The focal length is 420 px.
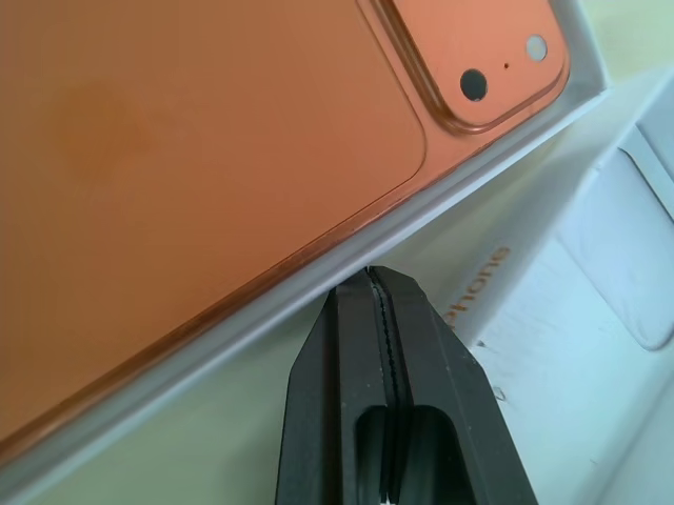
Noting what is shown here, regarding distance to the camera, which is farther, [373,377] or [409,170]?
[409,170]

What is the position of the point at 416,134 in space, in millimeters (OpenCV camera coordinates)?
(19, -26, 92)

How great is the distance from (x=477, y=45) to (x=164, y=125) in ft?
0.236

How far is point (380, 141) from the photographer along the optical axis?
3.51 inches

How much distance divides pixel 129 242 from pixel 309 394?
41 mm

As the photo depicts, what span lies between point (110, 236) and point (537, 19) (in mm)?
108

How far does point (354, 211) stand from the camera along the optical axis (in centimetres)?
8.6

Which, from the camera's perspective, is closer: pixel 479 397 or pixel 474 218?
pixel 479 397

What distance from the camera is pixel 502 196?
11.4cm

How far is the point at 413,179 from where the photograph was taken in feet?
0.298

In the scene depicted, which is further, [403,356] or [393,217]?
[393,217]

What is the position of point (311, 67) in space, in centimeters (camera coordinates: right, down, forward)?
(-0.4, -3.8, 8.4)

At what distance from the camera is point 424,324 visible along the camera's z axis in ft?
0.230

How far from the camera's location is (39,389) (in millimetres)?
69

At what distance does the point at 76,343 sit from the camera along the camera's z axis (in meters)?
0.070

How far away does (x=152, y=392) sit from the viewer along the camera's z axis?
73mm

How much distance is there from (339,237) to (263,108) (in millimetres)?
29

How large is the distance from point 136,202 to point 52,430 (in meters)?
0.041

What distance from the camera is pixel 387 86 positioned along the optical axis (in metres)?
0.090

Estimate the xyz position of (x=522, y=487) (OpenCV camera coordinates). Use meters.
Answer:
(0.024, 0.030, 0.051)
